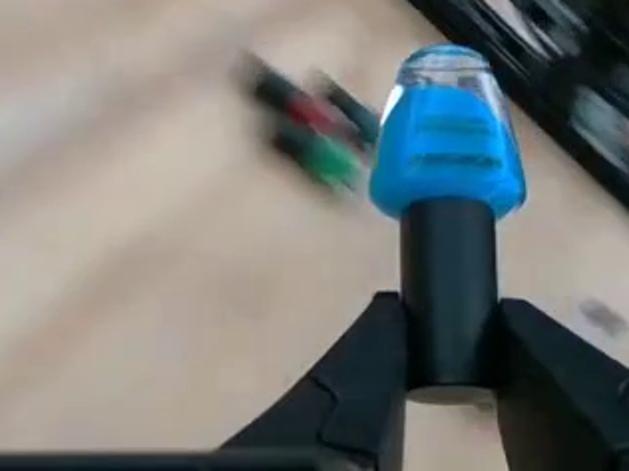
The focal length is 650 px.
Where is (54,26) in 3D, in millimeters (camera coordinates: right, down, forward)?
(-117, -95, 302)

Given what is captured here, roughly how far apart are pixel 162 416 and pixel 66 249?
0.232 feet

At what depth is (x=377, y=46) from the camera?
455 mm

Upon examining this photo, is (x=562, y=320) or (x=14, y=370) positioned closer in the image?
(x=14, y=370)

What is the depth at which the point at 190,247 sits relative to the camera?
0.898 feet

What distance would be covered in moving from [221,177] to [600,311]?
27.2 cm

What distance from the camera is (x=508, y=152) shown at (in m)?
0.105

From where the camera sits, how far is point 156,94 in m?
0.312

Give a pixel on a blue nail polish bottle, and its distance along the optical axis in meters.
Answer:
(442, 150), 0.103 meters

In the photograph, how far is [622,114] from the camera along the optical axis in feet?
1.779

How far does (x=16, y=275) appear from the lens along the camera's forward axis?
0.230m

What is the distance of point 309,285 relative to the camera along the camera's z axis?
0.975 feet

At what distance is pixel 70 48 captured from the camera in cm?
30.0

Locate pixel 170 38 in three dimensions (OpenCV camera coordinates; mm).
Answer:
(-74, -103, 340)

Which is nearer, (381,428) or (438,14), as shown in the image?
(381,428)

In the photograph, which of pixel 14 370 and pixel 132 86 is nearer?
pixel 14 370

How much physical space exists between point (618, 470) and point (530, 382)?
2.3cm

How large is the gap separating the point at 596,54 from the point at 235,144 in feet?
1.078
